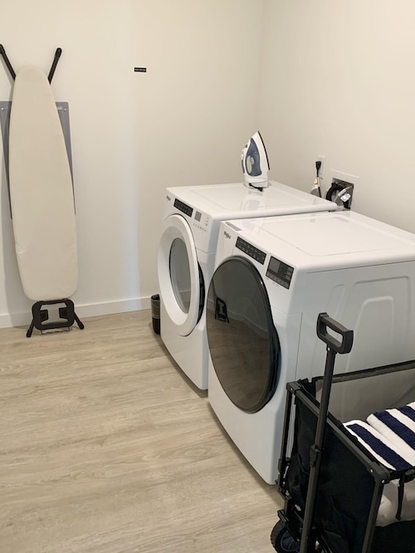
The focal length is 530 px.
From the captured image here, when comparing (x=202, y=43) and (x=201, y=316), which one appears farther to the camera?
(x=202, y=43)

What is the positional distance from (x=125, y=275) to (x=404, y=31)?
200cm

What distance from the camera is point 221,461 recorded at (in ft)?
6.84

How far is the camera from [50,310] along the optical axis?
315cm

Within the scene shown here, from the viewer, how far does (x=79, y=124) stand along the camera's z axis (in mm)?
2953

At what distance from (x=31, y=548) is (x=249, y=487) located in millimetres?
786

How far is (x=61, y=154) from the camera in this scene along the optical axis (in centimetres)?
283

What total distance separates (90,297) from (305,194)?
1.48 metres

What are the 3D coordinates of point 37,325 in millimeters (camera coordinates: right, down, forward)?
(-976, 285, 3021)

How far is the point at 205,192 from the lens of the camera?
8.55 feet

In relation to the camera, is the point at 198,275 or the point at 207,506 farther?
the point at 198,275

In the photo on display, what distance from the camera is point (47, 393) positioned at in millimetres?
2490

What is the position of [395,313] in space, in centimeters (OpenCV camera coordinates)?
(66, 13, 186)

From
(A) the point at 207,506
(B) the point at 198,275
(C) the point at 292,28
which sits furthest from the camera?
(C) the point at 292,28

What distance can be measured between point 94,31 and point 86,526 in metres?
2.40

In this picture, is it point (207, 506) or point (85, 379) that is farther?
point (85, 379)

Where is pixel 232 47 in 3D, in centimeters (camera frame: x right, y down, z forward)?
(15, -133, 316)

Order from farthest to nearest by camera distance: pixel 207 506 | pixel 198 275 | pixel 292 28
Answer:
pixel 292 28, pixel 198 275, pixel 207 506

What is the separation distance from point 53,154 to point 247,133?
1.22m

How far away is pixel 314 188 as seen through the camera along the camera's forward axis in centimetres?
273

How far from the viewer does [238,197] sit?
253cm

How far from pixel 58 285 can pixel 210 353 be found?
1.19m

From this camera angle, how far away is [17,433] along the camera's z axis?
2203 millimetres
